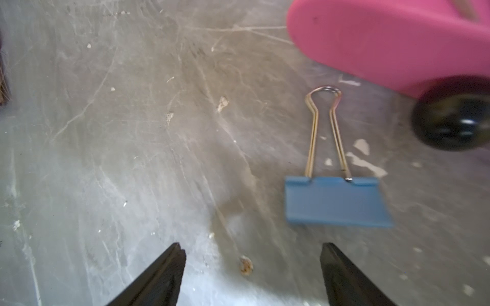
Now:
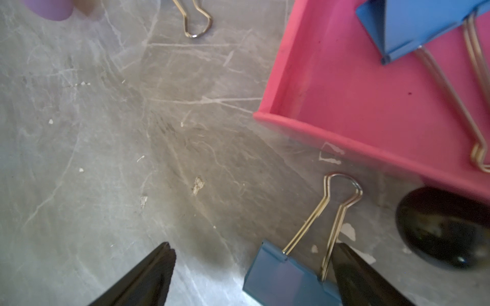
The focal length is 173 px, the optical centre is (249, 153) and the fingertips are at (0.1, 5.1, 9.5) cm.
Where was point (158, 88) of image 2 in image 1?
[193, 17]
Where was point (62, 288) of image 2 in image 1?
[83, 196]
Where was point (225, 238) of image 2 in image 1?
[244, 151]
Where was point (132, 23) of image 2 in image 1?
out of view
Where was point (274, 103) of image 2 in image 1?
out of view
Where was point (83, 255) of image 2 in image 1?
[106, 166]
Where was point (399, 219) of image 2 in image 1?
[414, 121]
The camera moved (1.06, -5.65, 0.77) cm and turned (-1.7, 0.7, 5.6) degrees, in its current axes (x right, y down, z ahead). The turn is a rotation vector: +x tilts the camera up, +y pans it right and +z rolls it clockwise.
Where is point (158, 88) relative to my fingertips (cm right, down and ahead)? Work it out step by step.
Same point in image 1: (193, 17)
Lens distortion: small
Corrected for the turn = (193, 17) rotated by (1.7, -0.7, -5.6) degrees = (176, 14)
Shift in y = 14 − 88 = -74 px
Pixels from centre = 14 − 153 = -139 px
Depth = (focal length × move down − pixels from centre × move ahead) / shift = (173 × (-5.65) − (-139) × 0.77) / (-74) = (-977.45 − (-107.03)) / (-74) = -870.42 / (-74) = 11.8 cm
Right of the camera ≈ -6.3 cm
Down from the camera ≈ -4.2 cm
From the fingertips = (right, down, depth) − fingertips = (-6.3, -4.2, 11.8) − (0.1, 5.1, 9.5) = (-6.4, -9.3, 2.3) cm
Is that point where the fingertips would close? no
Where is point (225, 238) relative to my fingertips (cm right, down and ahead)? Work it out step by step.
Same point in image 1: (244, 151)
Lens distortion: small
Corrected for the turn = (244, 151) rotated by (1.7, -0.7, -5.6) degrees = (241, 146)
Shift in y = 146 − 238 = -92 px
Pixels from centre = 146 − 153 = -7 px
Depth = (focal length × move down − pixels from centre × move ahead) / shift = (173 × (-5.65) − (-7) × 0.77) / (-92) = (-977.45 − (-5.39)) / (-92) = -972.06 / (-92) = 10.6 cm
Right of the camera ≈ -1.5 cm
Down from the camera ≈ 4.9 cm
From the fingertips = (right, down, depth) − fingertips = (-1.5, 4.9, 10.6) − (0.1, 5.1, 9.5) = (-1.6, -0.2, 1.1) cm
Is that point where the fingertips would close? maybe
